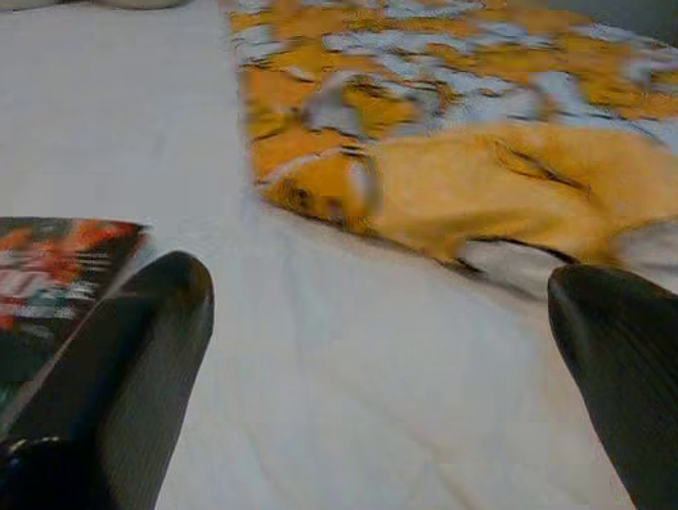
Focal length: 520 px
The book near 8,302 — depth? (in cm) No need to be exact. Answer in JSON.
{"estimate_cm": 29}
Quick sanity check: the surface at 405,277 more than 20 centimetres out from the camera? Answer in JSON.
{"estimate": true}
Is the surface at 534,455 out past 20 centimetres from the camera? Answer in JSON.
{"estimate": true}
